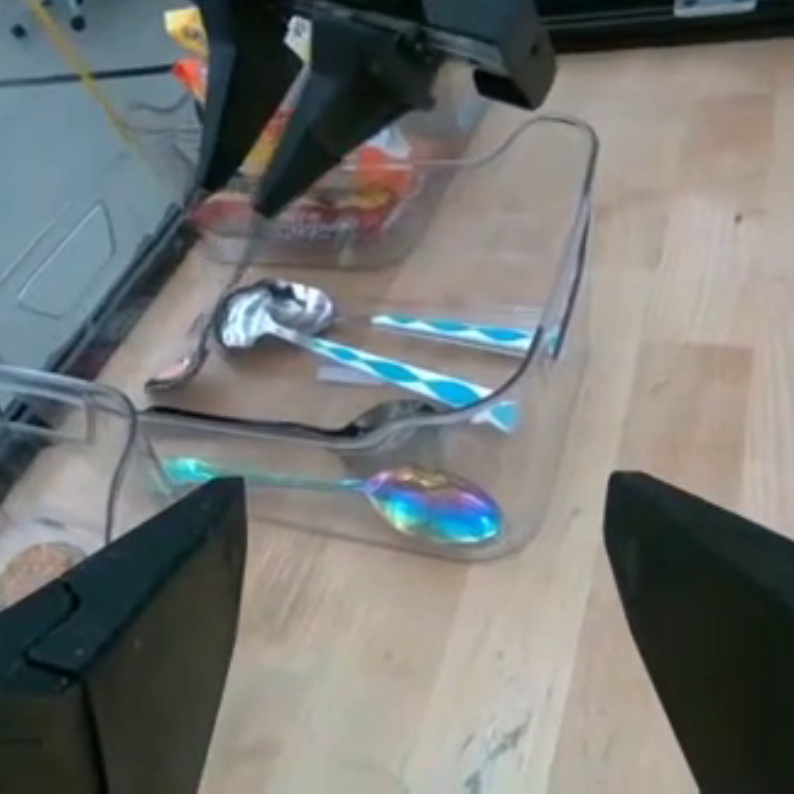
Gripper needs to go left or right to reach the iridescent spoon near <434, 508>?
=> right
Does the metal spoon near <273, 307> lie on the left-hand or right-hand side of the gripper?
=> left
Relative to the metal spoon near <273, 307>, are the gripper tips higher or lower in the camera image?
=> lower
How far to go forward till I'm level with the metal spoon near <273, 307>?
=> about 326 mm
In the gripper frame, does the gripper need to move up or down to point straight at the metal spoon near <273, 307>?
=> down
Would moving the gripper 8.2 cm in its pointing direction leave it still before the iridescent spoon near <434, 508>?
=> yes
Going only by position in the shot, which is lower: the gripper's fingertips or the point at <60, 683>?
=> the point at <60, 683>
